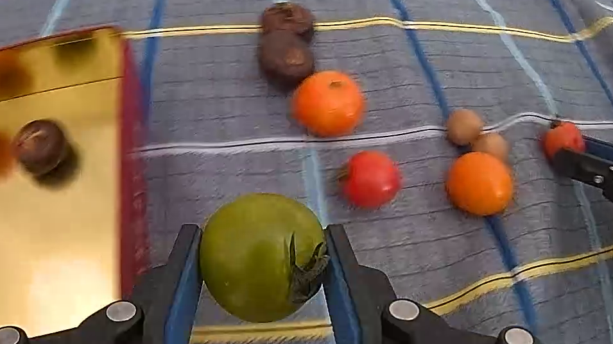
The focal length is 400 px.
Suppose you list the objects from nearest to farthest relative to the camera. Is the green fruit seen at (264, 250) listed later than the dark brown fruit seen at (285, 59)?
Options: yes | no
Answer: no
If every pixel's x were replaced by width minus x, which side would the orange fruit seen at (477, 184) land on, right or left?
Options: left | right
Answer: left
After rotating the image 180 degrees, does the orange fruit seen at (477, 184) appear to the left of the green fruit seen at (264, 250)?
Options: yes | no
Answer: yes
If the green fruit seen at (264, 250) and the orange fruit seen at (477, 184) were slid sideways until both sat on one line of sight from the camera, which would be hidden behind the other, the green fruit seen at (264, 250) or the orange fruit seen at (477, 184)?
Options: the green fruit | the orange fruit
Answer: the orange fruit
